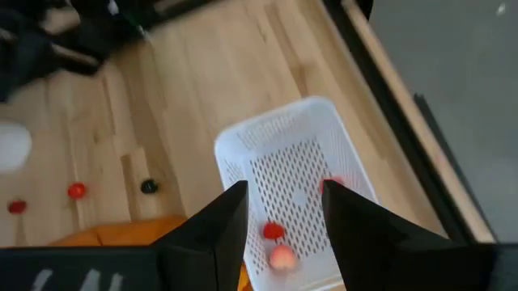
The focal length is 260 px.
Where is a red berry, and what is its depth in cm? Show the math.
Location: (273, 230)
Endpoints: (263, 230), (284, 230)
Apparent size = 284 - 263 = 21 px
True size: about 2.8 cm
Distance from the camera = focal length * true size / apparent size = 260 * 2.8 / 21 = 34.7 cm
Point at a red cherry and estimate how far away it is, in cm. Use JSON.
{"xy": [78, 188], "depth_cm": 40.9}
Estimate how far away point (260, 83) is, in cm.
42.0
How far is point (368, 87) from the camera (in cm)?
38.6
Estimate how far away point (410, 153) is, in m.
0.34
